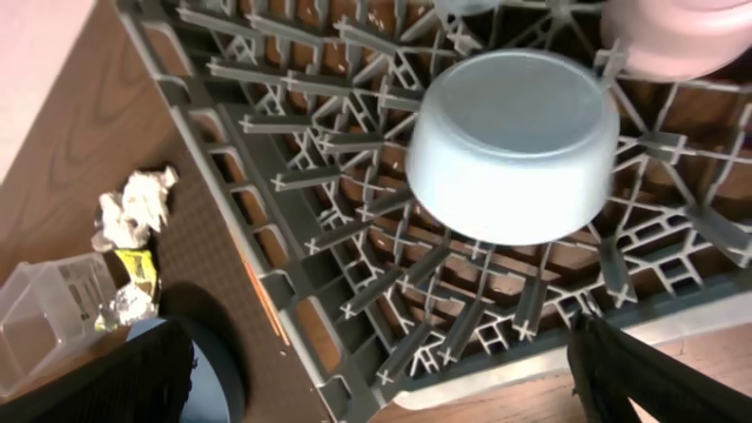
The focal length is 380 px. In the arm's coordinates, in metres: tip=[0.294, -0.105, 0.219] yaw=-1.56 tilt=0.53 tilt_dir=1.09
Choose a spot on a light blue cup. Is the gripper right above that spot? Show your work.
Light blue cup: at (515, 148)
Where the gripper would land: (478, 238)
Gap right in the picture ≈ 0.016 m
Gap up in the picture ≈ 0.047 m
Picture right, in the arm's axes = (cos(yaw), sin(yaw)) = (cos(-1.56), sin(-1.56)) = (0.011, -1.000)
Picture up, in the arm's axes = (-sin(yaw), cos(yaw)) = (1.000, 0.011)
Move = gap right × picture right + gap up × picture up = 0.016 × (0.011, -1.000) + 0.047 × (1.000, 0.011) = (0.047, -0.015) m
Target = tip + move = (0.294, -0.105) + (0.047, -0.015) = (0.341, -0.120) m
Distance to move = √(0.047² + (-0.015)²) = 0.049 m
Lined up (within 0.02 m)? 0.049 ≥ 0.02, so no
